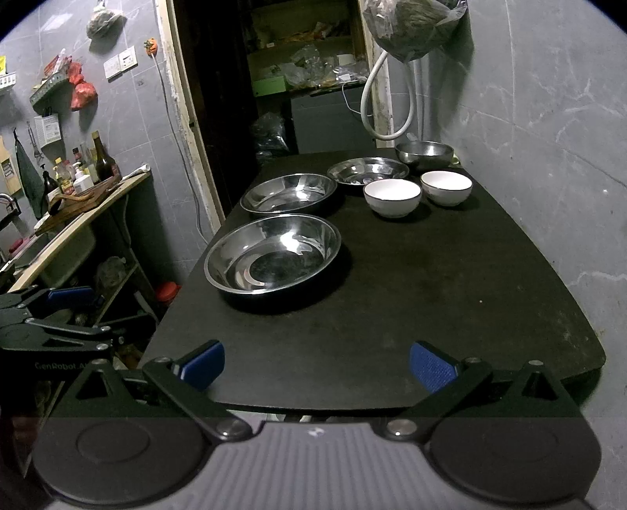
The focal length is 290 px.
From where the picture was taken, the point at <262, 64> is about 1.754 m away.
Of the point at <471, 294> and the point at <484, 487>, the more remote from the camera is the point at <471, 294>.
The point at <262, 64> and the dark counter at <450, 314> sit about 2.260 m from each other.
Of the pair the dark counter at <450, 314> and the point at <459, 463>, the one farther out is the dark counter at <450, 314>.
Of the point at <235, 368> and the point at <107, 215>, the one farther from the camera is the point at <107, 215>.
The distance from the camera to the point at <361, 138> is 1.293 m.
